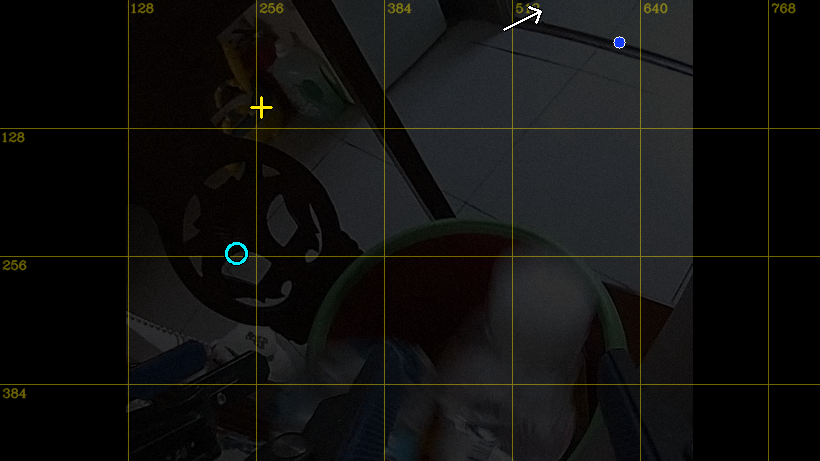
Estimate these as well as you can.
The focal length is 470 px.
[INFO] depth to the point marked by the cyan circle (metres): 0.5
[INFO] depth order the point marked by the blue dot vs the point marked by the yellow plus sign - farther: point marked by the yellow plus sign
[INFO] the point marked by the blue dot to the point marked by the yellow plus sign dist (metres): 1.3
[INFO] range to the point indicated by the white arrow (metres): 1.6
